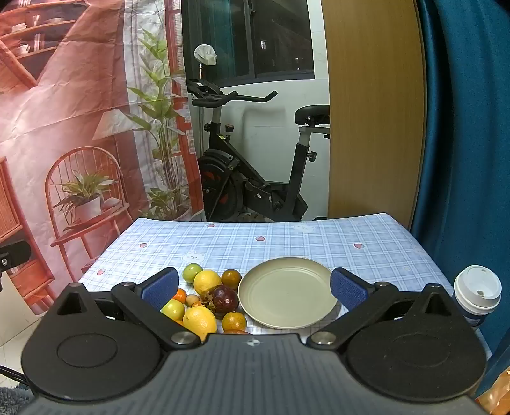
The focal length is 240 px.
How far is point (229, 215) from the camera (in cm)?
156.7
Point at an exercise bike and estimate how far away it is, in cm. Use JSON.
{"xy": [234, 188], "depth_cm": 144.6}
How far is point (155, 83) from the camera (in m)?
1.027
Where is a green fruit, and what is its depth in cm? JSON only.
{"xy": [192, 270], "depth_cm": 48.6}
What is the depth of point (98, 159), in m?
0.889
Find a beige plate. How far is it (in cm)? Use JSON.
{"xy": [284, 293], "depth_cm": 45.3}
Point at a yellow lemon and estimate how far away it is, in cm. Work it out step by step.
Position in the image: (206, 278)
Edges: (194, 288), (217, 273)
Apparent span = sqrt((217 - 194)**2 + (288 - 273)**2) = 27 px
Real span ~ 5.5 cm
Depth = focal length * real span / apparent span = 240 * 5.5 / 27 = 48.9 cm
